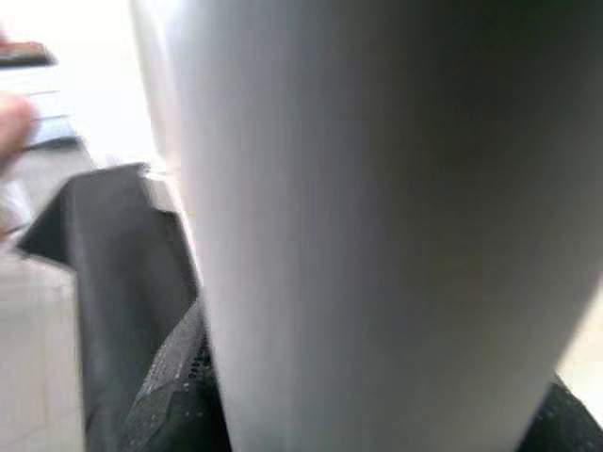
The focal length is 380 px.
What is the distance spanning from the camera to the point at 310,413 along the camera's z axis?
61 mm

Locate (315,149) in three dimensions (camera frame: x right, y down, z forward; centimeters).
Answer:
(0.2, -0.9, 4.5)

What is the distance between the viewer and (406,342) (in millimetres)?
53

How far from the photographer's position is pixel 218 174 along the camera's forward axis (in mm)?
51

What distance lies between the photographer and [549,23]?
3.9 centimetres

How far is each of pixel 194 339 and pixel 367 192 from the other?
0.043 m

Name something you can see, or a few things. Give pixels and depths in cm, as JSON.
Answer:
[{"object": "leg", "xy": [377, 217], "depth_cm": 4.7}]

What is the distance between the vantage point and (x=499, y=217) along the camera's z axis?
0.149 ft

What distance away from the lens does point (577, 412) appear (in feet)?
0.206

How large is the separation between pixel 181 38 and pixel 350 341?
4.5cm

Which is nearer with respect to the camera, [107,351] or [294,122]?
[294,122]

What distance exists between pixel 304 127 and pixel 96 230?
33.7 centimetres

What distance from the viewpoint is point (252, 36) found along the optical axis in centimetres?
4.3

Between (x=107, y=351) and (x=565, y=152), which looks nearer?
(x=565, y=152)

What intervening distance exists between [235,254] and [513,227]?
0.120 ft

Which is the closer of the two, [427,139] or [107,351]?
[427,139]

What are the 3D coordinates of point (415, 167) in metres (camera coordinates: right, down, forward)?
(0.013, -0.006, 0.044)

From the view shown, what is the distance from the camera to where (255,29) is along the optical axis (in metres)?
0.043
